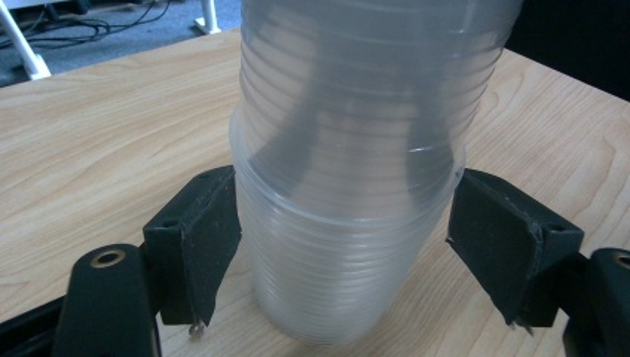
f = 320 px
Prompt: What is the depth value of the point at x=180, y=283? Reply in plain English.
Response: The point at x=180, y=283 appears at a camera distance of 0.068 metres.

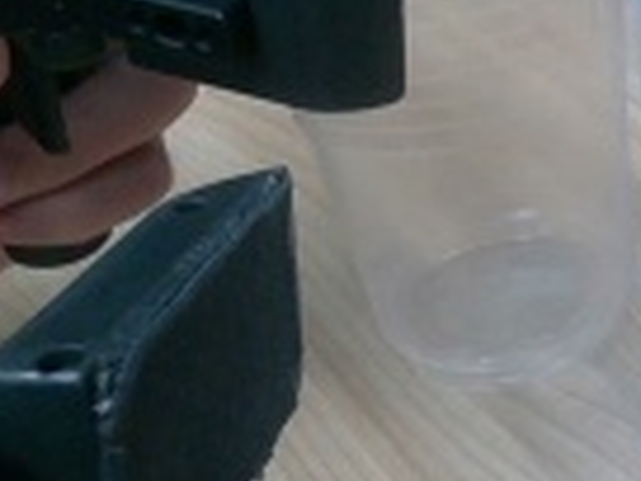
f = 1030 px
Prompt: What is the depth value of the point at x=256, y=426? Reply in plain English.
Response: The point at x=256, y=426 appears at a camera distance of 0.089 metres.

